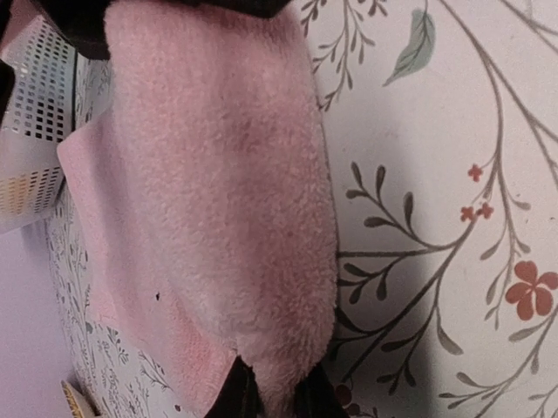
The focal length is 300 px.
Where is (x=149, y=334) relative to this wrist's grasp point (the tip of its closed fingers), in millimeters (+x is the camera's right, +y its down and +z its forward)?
(-79, 28, 66)

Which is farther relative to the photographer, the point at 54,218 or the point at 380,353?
the point at 54,218

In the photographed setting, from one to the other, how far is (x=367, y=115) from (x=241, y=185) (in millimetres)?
43

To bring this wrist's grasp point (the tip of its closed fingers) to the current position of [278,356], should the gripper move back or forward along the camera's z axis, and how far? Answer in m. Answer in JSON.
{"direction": "back", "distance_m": 0.022}

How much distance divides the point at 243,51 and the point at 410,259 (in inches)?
3.10

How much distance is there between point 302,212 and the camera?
0.086 meters

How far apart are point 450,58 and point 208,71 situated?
0.069 m

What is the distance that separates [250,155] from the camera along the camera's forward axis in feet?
0.270

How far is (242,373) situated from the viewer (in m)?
0.068

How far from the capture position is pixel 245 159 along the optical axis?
8.2cm

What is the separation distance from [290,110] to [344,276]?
2.15 inches

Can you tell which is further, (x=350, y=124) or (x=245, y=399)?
(x=350, y=124)

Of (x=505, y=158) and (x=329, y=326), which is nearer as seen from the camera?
(x=505, y=158)

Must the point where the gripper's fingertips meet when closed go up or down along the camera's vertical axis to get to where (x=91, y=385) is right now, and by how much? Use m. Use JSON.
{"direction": "down", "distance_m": 0.225}

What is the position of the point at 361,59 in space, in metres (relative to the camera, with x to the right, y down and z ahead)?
(0.027, -0.046, 0.085)

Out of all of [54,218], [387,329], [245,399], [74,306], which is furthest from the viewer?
[54,218]

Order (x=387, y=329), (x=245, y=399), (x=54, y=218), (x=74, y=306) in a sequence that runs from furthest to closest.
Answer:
(x=54, y=218) > (x=74, y=306) > (x=387, y=329) > (x=245, y=399)

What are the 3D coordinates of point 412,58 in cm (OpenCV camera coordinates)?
(4.0, -4.3, 7.5)

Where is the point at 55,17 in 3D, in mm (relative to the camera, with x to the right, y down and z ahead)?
(-77, -65, 69)

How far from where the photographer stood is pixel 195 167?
7.7 centimetres

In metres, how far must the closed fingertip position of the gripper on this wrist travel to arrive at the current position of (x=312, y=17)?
0.122

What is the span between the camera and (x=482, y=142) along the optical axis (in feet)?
0.211

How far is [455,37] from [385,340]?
0.094 m

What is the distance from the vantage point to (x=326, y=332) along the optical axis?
0.278 ft

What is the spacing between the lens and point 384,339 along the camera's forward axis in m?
0.082

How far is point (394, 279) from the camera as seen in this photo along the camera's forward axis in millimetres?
81

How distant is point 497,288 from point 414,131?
5.0cm
